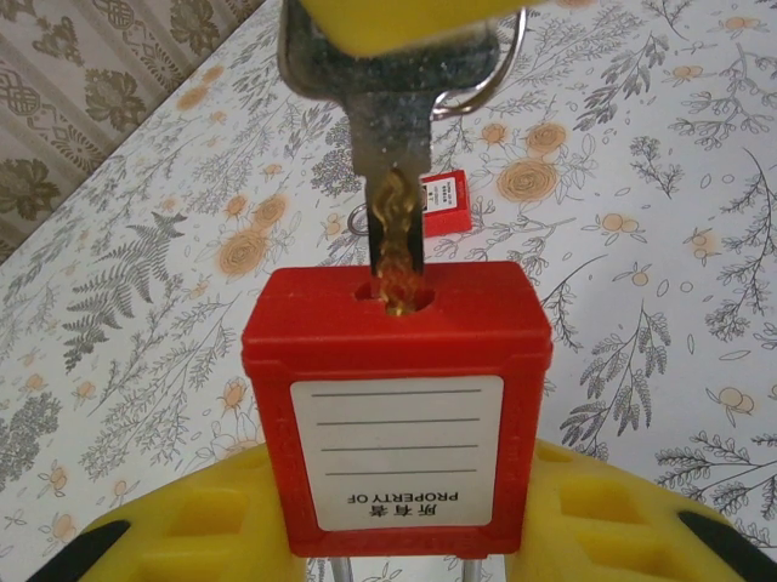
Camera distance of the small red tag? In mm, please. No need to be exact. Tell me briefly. The small red tag sits about 311 mm away.
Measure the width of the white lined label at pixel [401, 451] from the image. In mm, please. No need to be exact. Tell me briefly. The white lined label at pixel [401, 451]: about 26 mm.
